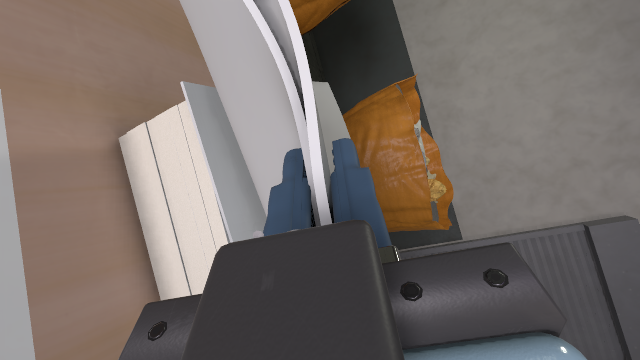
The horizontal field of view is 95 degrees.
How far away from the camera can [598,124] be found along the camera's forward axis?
2.612 meters

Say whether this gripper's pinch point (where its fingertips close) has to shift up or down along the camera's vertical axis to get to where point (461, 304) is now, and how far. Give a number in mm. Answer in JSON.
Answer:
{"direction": "down", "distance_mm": 33}

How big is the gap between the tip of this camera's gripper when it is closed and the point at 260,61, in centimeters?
6.5

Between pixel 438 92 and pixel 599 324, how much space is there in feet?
8.492

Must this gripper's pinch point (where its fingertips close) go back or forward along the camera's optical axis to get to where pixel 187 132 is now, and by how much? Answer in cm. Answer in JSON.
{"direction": "forward", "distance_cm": 21.4}

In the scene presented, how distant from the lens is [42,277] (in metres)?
0.318

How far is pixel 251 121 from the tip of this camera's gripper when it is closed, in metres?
0.105

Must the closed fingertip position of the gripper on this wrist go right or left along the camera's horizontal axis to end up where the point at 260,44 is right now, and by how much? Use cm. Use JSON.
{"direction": "left", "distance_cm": 3.1}

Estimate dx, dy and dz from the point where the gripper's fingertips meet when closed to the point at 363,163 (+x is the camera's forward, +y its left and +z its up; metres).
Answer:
(1.240, -0.203, 0.070)

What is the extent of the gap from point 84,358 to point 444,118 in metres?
3.330

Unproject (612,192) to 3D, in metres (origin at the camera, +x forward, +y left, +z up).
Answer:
(2.591, -2.551, -0.109)

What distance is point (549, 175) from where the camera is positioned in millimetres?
2775

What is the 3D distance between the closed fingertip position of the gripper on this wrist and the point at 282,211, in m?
0.052

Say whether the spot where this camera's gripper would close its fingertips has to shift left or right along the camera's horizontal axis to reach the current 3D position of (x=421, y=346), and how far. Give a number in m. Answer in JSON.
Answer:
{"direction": "right", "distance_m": 0.018}

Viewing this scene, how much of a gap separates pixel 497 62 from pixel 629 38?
3.152 feet

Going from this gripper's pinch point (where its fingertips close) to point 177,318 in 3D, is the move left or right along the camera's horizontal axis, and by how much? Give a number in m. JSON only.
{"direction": "left", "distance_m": 0.037}

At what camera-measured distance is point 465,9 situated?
301.4 centimetres

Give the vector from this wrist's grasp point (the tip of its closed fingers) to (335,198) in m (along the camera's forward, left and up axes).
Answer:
(-0.045, -0.004, -0.015)

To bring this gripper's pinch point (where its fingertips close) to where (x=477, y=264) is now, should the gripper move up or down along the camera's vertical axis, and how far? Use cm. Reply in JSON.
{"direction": "down", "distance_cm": 2.6}

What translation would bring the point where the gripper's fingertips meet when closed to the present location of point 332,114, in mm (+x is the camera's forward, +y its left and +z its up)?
(599, -30, 159)
